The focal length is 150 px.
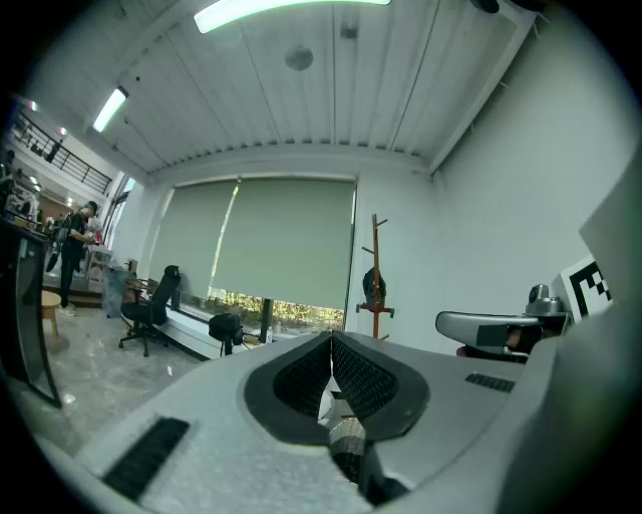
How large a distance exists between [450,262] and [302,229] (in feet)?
5.396

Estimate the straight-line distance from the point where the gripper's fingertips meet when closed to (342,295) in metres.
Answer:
1.519

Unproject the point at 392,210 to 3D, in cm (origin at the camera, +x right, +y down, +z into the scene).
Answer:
(72.4, -50.9, 153.3)

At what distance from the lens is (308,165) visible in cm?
172.8

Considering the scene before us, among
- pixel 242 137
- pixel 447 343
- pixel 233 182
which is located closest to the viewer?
pixel 447 343

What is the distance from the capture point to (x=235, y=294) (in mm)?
1718

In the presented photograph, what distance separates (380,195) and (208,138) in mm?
2403

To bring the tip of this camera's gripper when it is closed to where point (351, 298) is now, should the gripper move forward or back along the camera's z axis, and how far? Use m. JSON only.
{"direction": "forward", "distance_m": 1.273}

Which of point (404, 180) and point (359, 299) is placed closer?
point (359, 299)

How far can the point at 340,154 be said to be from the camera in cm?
160.0

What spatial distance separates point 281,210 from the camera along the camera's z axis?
1784 millimetres

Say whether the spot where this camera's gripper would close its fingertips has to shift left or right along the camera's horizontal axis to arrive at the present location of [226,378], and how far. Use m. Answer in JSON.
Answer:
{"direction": "left", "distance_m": 0.051}

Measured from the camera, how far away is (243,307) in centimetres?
171.5

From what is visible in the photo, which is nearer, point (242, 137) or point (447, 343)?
point (447, 343)

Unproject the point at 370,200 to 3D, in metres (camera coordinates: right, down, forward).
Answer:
(0.488, -0.623, 1.567)

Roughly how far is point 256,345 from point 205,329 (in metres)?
0.707

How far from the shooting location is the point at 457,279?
1163 mm

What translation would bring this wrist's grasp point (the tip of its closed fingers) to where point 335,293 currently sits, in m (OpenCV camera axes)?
(0.093, 0.336, 1.473)

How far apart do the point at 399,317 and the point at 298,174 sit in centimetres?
201.6

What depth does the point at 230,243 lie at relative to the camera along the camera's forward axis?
1735 mm

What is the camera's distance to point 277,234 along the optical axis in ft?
5.667

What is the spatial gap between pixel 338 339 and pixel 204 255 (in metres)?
2.317

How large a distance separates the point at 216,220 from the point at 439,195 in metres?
2.914

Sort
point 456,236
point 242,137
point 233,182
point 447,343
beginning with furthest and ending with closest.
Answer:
point 233,182 > point 242,137 > point 456,236 > point 447,343

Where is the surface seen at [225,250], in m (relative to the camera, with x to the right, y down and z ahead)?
(-1.282, -0.084, 1.721)

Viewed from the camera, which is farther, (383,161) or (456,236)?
(383,161)

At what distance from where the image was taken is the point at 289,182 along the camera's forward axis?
1855 mm
